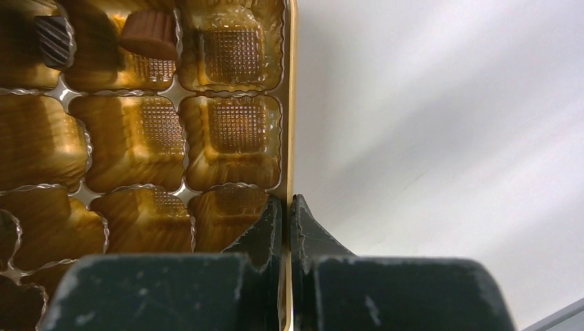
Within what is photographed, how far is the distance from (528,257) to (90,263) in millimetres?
286

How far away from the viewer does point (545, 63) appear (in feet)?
0.583

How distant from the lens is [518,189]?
20.6cm

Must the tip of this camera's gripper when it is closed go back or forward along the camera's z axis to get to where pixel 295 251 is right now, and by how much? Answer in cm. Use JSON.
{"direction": "back", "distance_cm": 7.0}

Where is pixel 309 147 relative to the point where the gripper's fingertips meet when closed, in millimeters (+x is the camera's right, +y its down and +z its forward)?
(14, -28, 38)

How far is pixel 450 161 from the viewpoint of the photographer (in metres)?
0.196

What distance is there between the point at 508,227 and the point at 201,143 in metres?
0.222

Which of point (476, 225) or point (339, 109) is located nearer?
point (339, 109)

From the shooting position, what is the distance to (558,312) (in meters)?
0.246

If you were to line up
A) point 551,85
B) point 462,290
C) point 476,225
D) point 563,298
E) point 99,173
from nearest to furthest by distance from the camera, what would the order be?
point 462,290 → point 99,173 → point 551,85 → point 476,225 → point 563,298

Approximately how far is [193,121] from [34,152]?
3.05 inches

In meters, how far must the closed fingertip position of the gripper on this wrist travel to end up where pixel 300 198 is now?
0.014

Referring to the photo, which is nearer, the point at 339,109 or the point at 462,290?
the point at 462,290

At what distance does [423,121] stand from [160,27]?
0.516 feet

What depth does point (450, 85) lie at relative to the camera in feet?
0.590

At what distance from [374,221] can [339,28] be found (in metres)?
0.127

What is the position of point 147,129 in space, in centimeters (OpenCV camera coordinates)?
(-8.0, -2.1, 16.5)

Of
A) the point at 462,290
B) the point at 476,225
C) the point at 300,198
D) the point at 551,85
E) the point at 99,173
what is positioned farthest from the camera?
the point at 476,225

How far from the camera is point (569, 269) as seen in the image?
23.1 cm

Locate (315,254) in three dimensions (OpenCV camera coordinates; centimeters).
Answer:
(0.6, 2.3, 7.6)

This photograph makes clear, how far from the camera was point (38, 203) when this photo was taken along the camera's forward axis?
0.148 meters

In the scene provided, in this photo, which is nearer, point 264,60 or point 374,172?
point 264,60

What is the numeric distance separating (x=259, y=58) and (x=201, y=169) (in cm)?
6.8

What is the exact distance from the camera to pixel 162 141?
16.7 cm

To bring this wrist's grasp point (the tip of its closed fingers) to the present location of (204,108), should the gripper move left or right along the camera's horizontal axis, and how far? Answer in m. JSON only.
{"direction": "left", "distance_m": 0.045}

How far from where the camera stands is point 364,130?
0.186m

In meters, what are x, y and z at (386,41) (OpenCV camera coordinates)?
(0.055, -0.071, 0.169)
